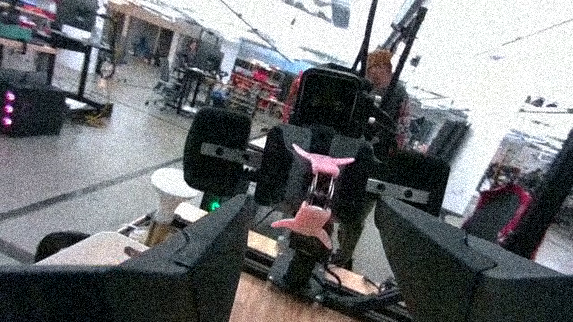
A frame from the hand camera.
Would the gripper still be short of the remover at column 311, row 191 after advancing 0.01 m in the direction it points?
yes
